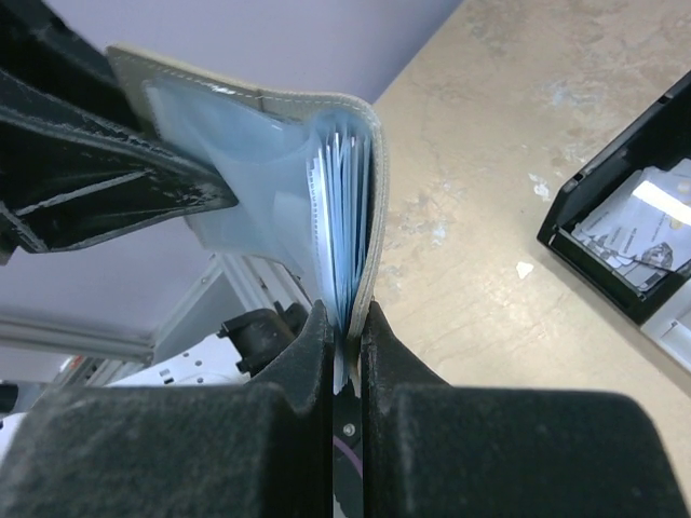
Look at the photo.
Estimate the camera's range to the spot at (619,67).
45.6 cm
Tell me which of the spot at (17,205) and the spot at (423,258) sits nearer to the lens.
the spot at (17,205)
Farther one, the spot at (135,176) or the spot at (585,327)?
the spot at (585,327)
